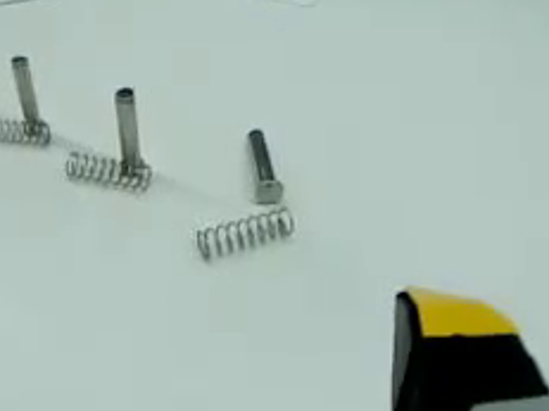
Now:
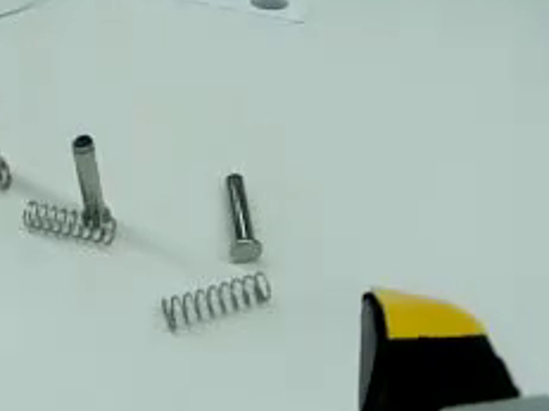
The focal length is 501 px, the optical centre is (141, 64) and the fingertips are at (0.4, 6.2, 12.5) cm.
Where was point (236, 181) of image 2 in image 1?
[258, 136]
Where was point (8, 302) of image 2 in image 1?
[51, 242]
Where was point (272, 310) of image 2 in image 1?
[296, 241]
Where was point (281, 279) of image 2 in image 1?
[303, 216]
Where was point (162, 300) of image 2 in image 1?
[196, 232]
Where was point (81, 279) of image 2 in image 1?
[118, 222]
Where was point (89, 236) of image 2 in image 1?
[127, 182]
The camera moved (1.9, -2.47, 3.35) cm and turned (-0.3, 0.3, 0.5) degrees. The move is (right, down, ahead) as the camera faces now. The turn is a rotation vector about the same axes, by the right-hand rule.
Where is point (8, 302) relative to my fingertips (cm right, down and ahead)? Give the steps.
In image 1: (51, 242)
Lens distortion: too large to triangulate
Estimated depth ≈ 22.9 cm
Right of the camera ≈ -6.8 cm
Down from the camera ≈ 12.2 cm
From the fingertips = (right, down, depth) - fingertips = (-6.8, 12.2, 22.9) - (0.4, 6.2, 12.5) = (-7.2, 6.0, 10.4) cm
Between the fingers? no
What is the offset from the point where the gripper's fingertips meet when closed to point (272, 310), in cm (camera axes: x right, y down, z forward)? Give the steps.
In image 1: (296, 241)
Lens distortion: too large to triangulate
Estimated depth ≈ 21.6 cm
Right of the camera ≈ 6.3 cm
Down from the camera ≈ 11.9 cm
From the fingertips = (right, down, depth) - fingertips = (6.3, 11.9, 21.6) - (0.4, 6.2, 12.5) = (5.9, 5.7, 9.1) cm
Between the fingers? no
